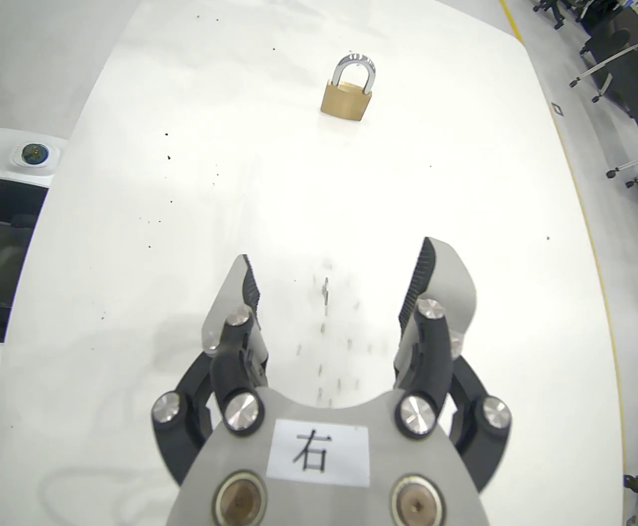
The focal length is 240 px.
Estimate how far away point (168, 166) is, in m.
0.19
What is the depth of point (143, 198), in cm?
17.6
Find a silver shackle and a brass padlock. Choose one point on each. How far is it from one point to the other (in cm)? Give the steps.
Silver shackle: pixel (353, 59), depth ≈ 20.3 cm
Brass padlock: pixel (344, 101), depth ≈ 23.0 cm
Gap in the image plane ≈ 2.2 cm
Depth gap = 23.0 - 20.3 = 2.7 cm
Total distance = √(gap in the image plane² + depth gap²) = √(2.2² + 2.7²) = 3.5 cm
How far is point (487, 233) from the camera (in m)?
0.24
